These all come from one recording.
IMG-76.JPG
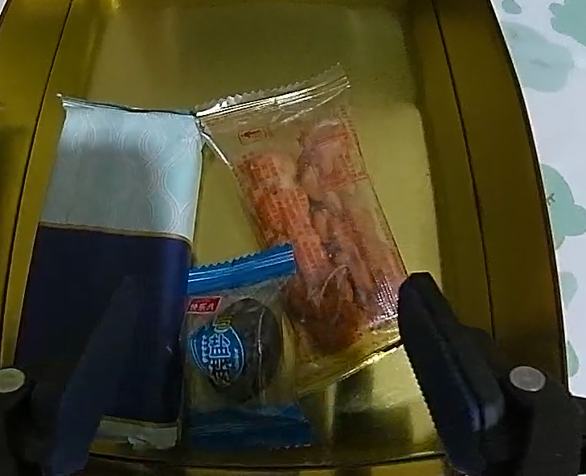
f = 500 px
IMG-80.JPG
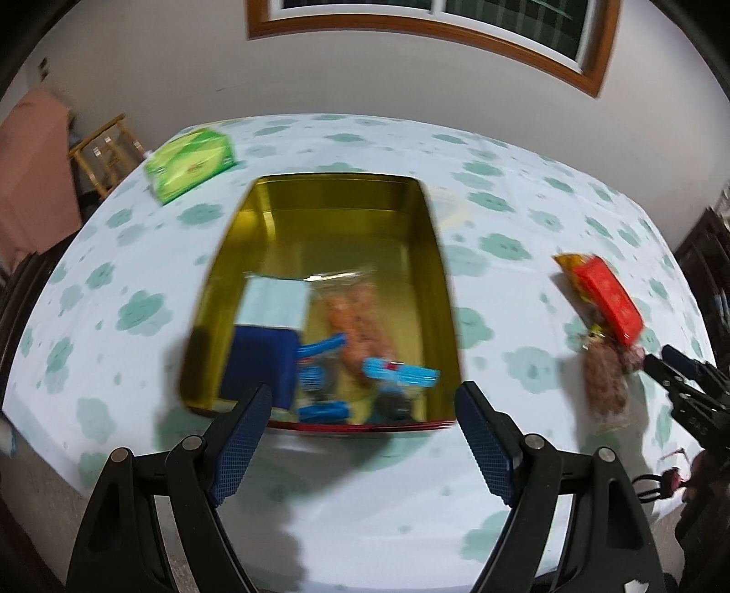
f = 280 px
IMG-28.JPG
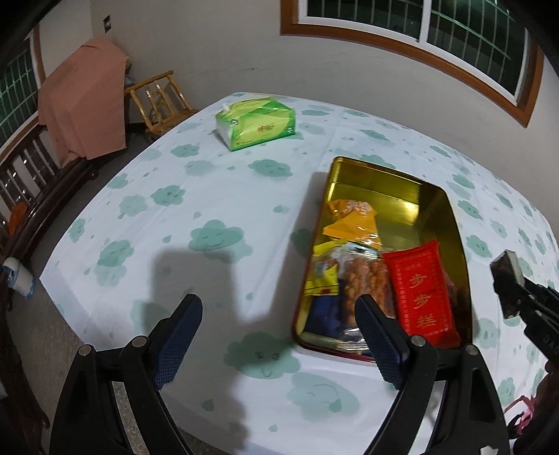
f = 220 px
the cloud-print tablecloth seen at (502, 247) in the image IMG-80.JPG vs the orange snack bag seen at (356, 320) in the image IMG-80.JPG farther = cloud-print tablecloth
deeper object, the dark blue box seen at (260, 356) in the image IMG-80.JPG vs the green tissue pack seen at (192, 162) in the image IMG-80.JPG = green tissue pack
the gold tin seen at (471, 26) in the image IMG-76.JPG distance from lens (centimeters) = 16.8
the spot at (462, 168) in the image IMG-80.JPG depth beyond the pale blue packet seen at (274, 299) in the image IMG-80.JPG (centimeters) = 16.9
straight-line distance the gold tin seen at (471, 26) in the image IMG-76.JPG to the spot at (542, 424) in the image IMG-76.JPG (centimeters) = 15.1
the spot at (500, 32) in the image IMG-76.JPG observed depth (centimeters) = 14.8
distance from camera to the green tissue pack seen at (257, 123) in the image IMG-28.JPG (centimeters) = 34.2
